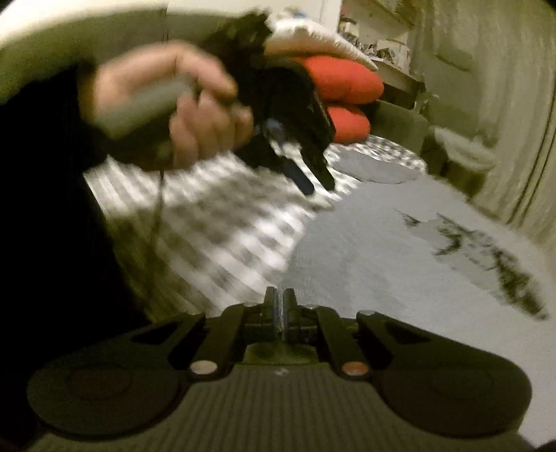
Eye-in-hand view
the spot at 360,181 observed depth: 0.408 m
camera range to the spot at 146,377: 0.052 m
depth at the pale grey T-shirt at pixel 382,243: 0.268 m
farther target (the spot at 317,250, the spot at 393,226): the spot at 393,226
the checkered quilt at pixel 215,222 depth estimate: 0.264 m
the spot at 475,185 distance from lens: 1.483 m
the pale grey T-shirt at pixel 382,243 to the checkered quilt at pixel 215,222 dist: 0.180 m
farther target (the spot at 169,96, the spot at 482,194): the spot at 482,194
